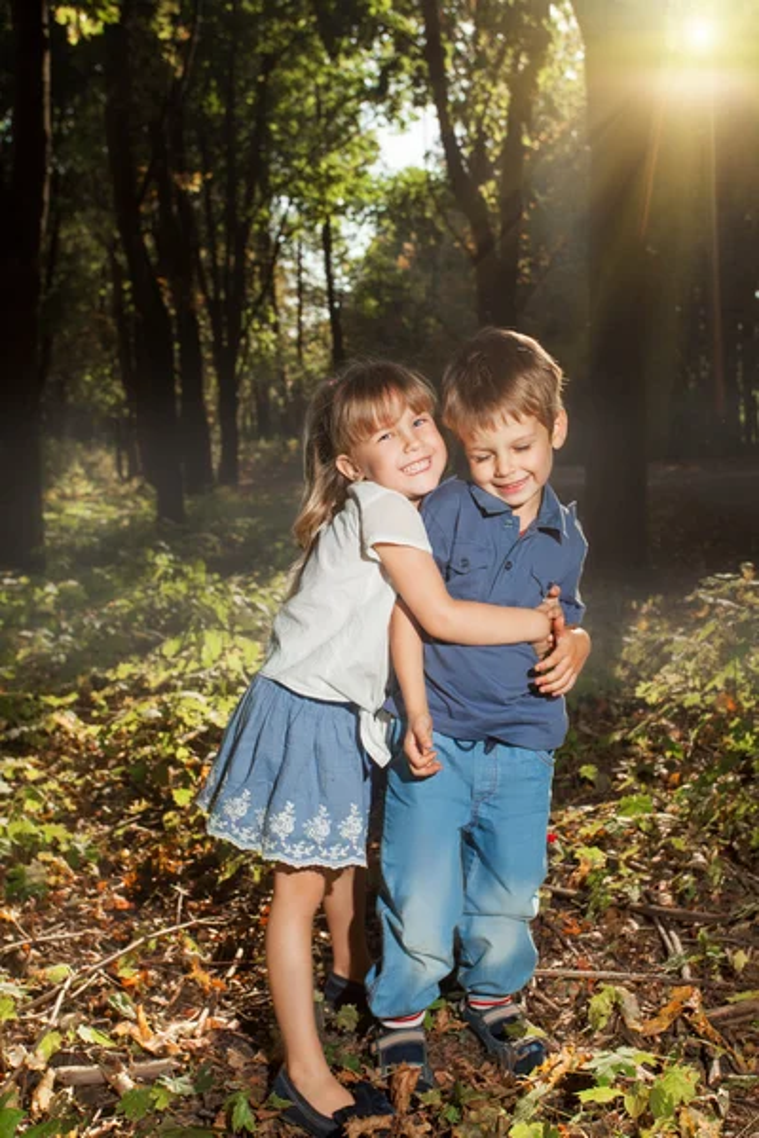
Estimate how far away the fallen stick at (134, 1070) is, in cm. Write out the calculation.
Endpoints: (54, 1077), (177, 1069)
True span ≈ 34.4 cm
Span in the image = √((177 − 54)² + (1077 − 1069)²) = 123 px
Focal length ≈ 1170 px
Depth = focal length × true span / span in the image = 1170 × 34.4 / 123 = 327.2 cm
